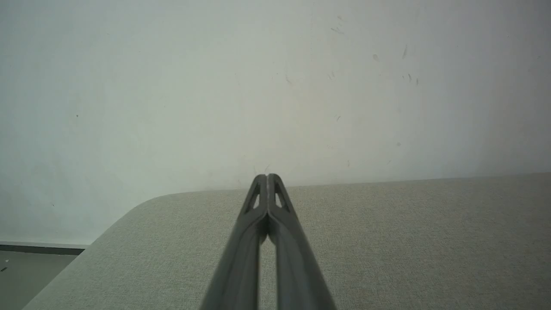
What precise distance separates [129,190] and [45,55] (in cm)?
44.2

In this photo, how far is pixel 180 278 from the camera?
0.276m

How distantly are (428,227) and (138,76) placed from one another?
2.250 ft

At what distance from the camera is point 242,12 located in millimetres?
463

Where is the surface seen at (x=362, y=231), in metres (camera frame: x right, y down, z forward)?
(0.129, 0.119, 0.304)

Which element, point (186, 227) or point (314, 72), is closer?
point (186, 227)

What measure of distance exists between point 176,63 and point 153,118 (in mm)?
171

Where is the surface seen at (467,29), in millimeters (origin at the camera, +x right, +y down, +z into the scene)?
(423, -261, 435)

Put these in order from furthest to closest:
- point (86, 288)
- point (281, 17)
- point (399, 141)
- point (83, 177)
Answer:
point (83, 177), point (399, 141), point (281, 17), point (86, 288)

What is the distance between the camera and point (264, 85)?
0.522 m

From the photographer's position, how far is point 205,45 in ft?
1.627

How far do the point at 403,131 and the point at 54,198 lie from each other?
1.170 m

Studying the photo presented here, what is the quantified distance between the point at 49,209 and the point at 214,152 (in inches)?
28.80

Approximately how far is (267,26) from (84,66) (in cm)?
49.0

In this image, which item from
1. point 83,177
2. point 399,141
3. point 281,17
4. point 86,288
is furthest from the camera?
point 83,177

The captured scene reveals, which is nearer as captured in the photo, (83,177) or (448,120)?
(448,120)

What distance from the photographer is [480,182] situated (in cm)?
38.4

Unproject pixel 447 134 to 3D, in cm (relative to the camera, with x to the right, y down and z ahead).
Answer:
(44.7, -3.7, 52.8)

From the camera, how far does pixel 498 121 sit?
0.502m

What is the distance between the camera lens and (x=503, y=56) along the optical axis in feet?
1.462

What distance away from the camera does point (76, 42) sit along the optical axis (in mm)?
511

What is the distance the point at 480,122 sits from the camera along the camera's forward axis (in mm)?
507
